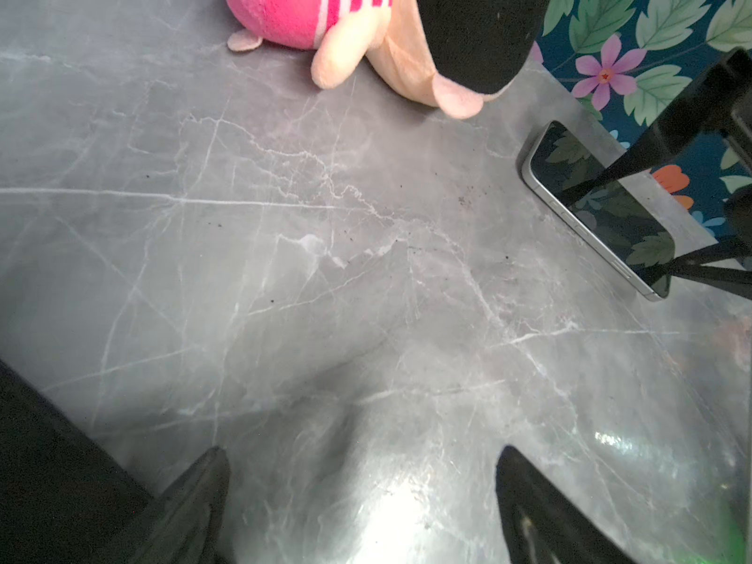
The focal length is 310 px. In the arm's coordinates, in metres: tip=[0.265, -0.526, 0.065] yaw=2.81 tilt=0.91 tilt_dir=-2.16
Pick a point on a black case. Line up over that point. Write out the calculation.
Black case: at (4, 464)
Spot straight below the gripper: (328, 456)
Gap right in the picture ≈ -0.109 m
Gap up in the picture ≈ 0.001 m
Picture right, in the arm's axes = (cos(yaw), sin(yaw)) = (cos(2.81), sin(2.81)) = (-0.946, 0.326)
Picture up, in the arm's axes = (-sin(yaw), cos(yaw)) = (-0.326, -0.946)
Move = gap right · picture right + gap up · picture up = -0.109 · (-0.946, 0.326) + 0.001 · (-0.326, -0.946) = (0.103, -0.036) m
Goal = tip + move = (0.265, -0.526) + (0.103, -0.036) = (0.368, -0.562) m
Distance to move = √(0.103² + (-0.036)²) = 0.109 m
Lined up to begin with (within 0.02 m)? 0.109 ≥ 0.02, so no
